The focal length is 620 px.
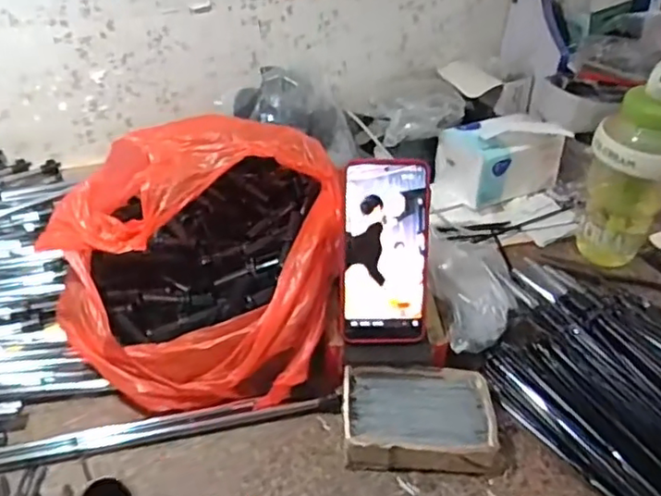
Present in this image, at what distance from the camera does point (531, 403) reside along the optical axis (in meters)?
0.58

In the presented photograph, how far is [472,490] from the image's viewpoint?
0.52m

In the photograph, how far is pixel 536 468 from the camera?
0.54 meters

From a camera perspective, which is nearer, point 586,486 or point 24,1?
point 586,486

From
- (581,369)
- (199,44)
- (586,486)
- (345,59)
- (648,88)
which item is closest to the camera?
(586,486)

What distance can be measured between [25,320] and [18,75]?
303mm

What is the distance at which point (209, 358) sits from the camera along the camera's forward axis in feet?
1.76

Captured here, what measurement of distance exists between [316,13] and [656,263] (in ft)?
1.94

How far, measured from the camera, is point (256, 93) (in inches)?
30.72

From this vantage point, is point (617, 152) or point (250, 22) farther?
point (250, 22)

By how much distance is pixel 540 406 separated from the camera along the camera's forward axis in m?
0.57

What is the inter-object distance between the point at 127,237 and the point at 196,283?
0.311 ft

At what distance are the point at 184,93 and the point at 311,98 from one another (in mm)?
178

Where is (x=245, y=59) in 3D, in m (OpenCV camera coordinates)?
(-0.114, -0.251, 0.822)

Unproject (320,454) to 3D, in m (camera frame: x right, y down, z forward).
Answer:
(-0.009, 0.181, 0.538)

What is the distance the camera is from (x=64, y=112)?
30.33 inches

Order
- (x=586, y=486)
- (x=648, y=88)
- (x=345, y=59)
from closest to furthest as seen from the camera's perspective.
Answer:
(x=586, y=486) → (x=648, y=88) → (x=345, y=59)

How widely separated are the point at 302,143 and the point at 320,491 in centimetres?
32.7

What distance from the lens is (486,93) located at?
925mm

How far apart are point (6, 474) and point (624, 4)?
97.1 centimetres

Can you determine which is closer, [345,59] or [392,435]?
[392,435]

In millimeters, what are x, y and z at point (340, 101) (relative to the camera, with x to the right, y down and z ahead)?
(15, -214, 897)

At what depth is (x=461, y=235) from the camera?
796mm
